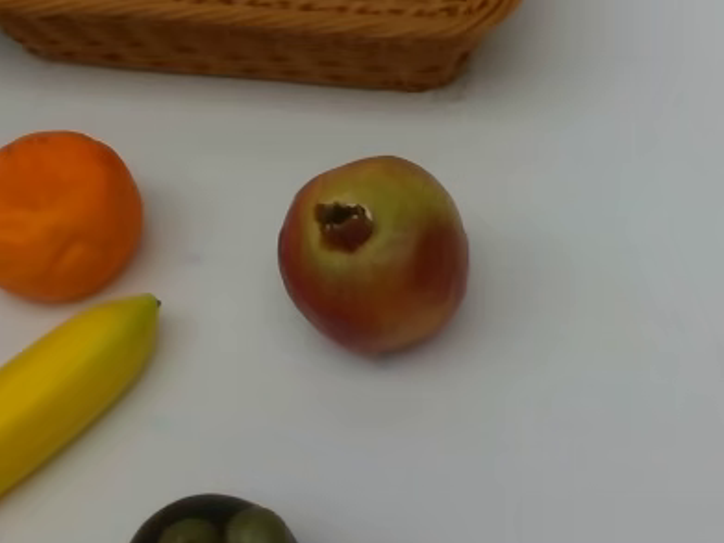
> Work out how far the spot at pixel <649, 288> is from the camera's viewpoint. [m] Just the number.
0.465
> Work out how far the spot at pixel <356, 19> is from the camera's viewpoint. [m] Just the number.
0.484
> Work out how far the spot at pixel <541, 277> is from the camera's viewpoint. [m] Just the number.
0.473
> Work out how far the spot at pixel <337, 230> is from the camera's viewpoint. [m] Just the number.
0.396
> Work out how far the spot at pixel <312, 532> is from the camera's viewpoint. [m] Just the number.
0.411
> Work out how far the spot at pixel <641, 189> is from the camera's viewpoint. [m] Just the number.
0.500
> does the spot at pixel <413, 529> exceed 0.6 m in distance from the camera
Answer yes or no.
No
> For the log: distance between the spot at pixel <541, 277> and the spot at pixel <413, 529> (m)? Just the number.
0.125
